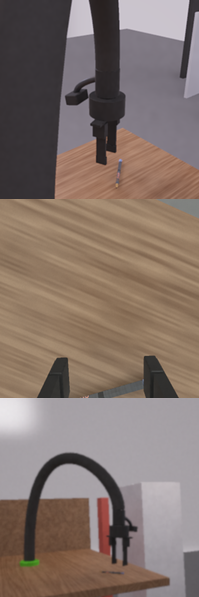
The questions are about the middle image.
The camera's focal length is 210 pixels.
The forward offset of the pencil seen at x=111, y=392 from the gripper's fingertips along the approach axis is 0.024 m.
